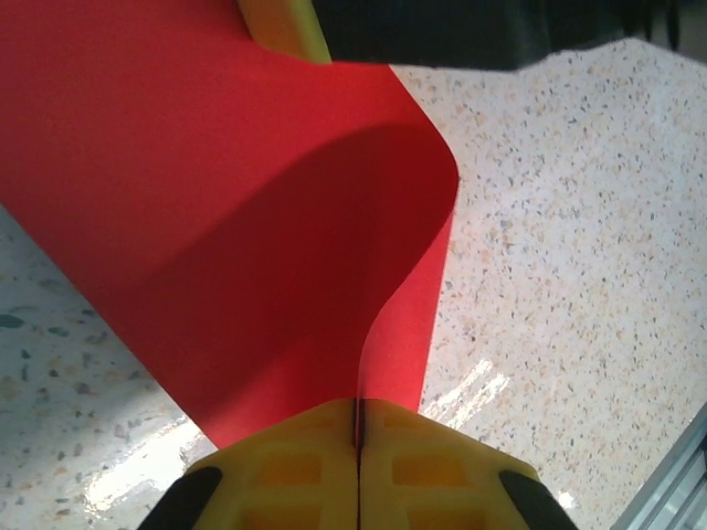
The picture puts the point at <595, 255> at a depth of 194 mm.
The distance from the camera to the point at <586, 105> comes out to 175 mm.
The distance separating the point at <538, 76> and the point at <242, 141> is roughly 116 mm.
